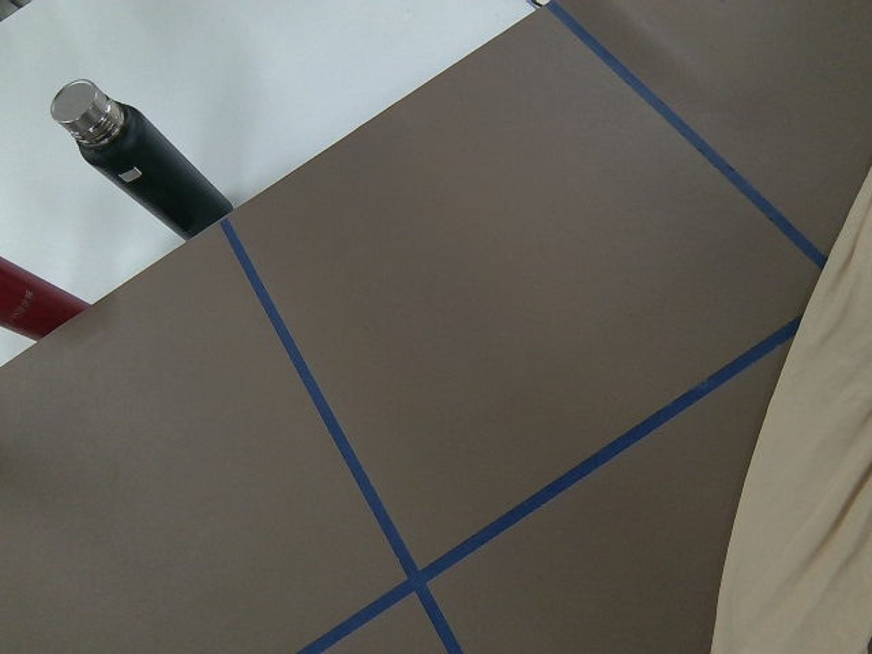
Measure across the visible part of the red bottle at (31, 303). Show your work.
Real size ≈ 6.0 cm
Edges: (16, 333), (44, 281)
Size in the image = √((44 − 16)² + (333 − 281)²) = 59 px
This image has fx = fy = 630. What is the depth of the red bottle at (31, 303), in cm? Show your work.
Depth = focal length × real size ÷ size in the image = 630 × 6.0 ÷ 59 = 64.1 cm
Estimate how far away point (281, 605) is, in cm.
50.2
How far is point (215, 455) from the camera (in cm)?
55.9
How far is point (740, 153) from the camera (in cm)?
54.6
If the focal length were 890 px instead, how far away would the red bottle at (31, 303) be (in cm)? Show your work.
Depth = focal length × real size ÷ size in the image = 890 × 6.0 ÷ 59 = 90.5 cm
